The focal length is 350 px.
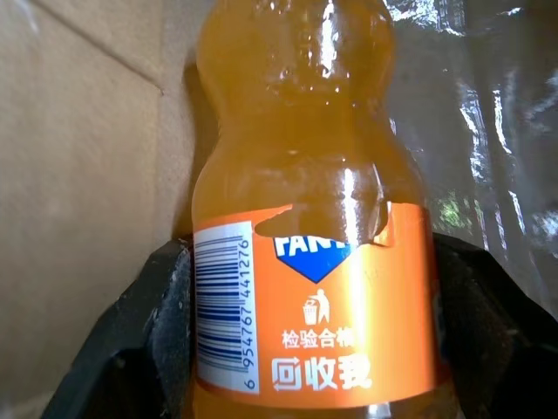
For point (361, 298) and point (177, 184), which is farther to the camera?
point (177, 184)

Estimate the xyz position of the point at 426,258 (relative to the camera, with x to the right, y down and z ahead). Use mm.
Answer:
(33, 11, 76)

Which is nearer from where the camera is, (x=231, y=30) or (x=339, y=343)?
(x=339, y=343)

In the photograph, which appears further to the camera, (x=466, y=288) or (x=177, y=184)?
(x=177, y=184)

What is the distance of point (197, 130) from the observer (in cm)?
10.5

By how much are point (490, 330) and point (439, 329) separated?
0.46 inches

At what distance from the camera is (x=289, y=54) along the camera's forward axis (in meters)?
0.081

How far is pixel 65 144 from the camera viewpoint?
7.5 centimetres

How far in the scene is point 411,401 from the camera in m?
0.067

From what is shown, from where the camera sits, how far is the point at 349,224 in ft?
0.228

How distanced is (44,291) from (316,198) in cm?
6.0

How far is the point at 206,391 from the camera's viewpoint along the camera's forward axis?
0.243 feet

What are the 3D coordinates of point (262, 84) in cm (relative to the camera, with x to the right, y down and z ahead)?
(-0.3, -3.0, 8.2)

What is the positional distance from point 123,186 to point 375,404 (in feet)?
0.243

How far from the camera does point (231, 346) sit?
0.069m

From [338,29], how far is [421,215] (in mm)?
48

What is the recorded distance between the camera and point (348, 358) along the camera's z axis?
0.211ft

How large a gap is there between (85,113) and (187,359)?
62mm

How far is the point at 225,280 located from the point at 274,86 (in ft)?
0.151

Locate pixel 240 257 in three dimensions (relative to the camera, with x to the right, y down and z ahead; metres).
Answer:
(-0.007, 0.010, 0.071)

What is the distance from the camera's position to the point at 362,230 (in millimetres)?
70
